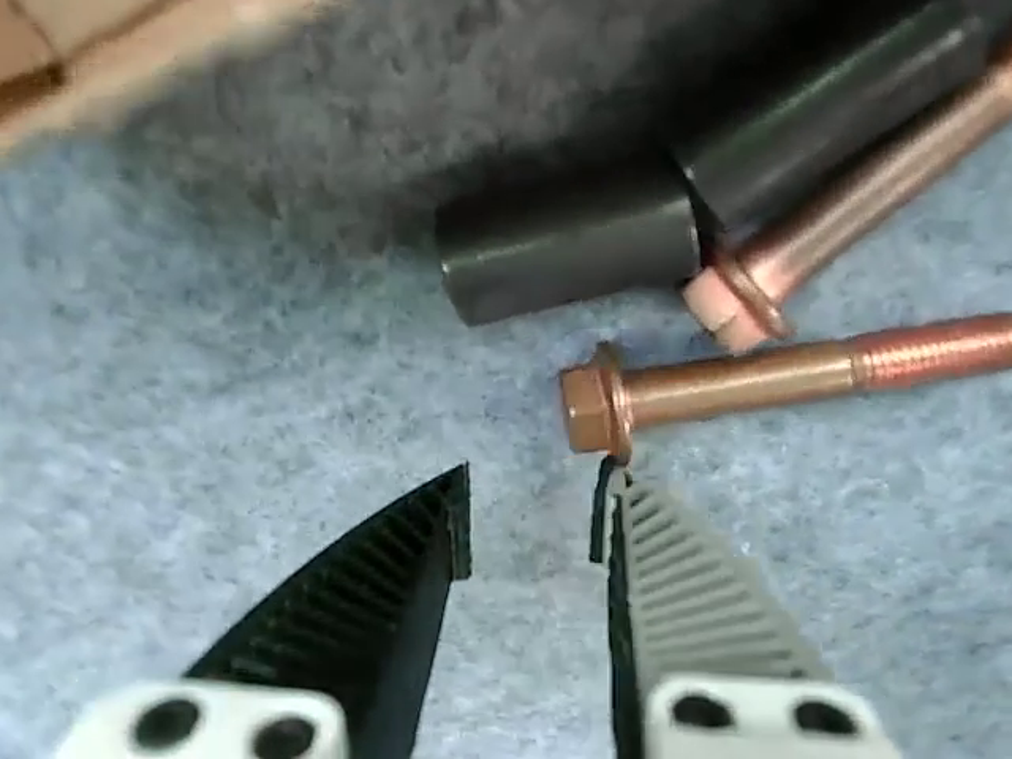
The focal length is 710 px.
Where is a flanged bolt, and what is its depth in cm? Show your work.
Pixel: (758, 380)
Edges: (563, 407), (992, 372)
Span in pixels = sqrt((992 - 563)**2 + (407 - 372)**2) = 430 px
Actual span ~ 6.6 cm
Distance from the camera = focal length * actual span / span in pixels = 710 * 6.6 / 430 = 10.9 cm
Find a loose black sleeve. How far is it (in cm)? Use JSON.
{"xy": [568, 253], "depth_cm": 9.1}
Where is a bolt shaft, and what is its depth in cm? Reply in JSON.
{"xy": [887, 184], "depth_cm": 8.6}
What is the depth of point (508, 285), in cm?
9.4
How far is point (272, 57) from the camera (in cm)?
9.1
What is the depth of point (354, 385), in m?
0.119
